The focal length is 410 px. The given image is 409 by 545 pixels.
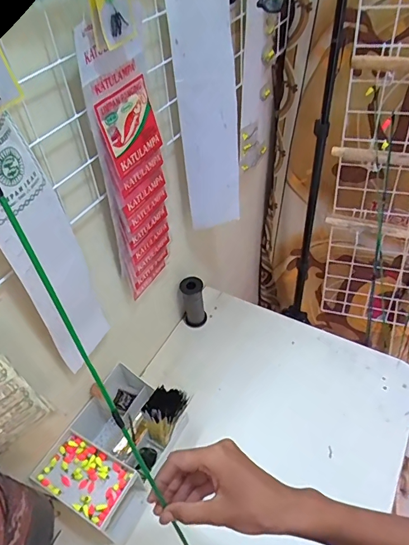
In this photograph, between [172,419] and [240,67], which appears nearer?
[172,419]

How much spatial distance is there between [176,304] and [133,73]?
48.1cm

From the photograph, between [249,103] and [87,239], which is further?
[249,103]

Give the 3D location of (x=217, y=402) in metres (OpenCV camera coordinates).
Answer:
(0.024, 0.247, 0.786)

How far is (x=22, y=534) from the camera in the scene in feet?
1.60

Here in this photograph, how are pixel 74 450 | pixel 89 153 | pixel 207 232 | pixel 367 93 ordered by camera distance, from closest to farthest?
1. pixel 89 153
2. pixel 74 450
3. pixel 367 93
4. pixel 207 232

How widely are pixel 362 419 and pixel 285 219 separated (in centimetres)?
58.5

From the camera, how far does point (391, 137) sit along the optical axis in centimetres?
80.4

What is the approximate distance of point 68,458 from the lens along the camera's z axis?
0.66 metres

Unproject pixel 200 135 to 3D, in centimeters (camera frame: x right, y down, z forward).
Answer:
(-0.6, -22.1, 66.2)

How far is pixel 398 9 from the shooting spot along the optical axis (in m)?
0.66

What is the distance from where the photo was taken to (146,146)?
0.56 metres

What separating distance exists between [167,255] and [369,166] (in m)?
0.46

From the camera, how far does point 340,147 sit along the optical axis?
0.83 metres

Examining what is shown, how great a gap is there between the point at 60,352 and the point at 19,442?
0.563ft

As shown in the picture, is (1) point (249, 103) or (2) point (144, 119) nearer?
(2) point (144, 119)

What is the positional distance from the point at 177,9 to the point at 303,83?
45.1cm

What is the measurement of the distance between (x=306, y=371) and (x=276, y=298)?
59.3cm

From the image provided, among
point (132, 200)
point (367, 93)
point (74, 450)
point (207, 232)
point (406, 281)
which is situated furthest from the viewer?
point (406, 281)

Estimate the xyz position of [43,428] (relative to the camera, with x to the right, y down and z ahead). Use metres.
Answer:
(-0.253, 0.244, 0.645)

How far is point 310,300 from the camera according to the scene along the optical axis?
52.83 inches

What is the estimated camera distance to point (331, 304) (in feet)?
4.07

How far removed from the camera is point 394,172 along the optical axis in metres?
0.84
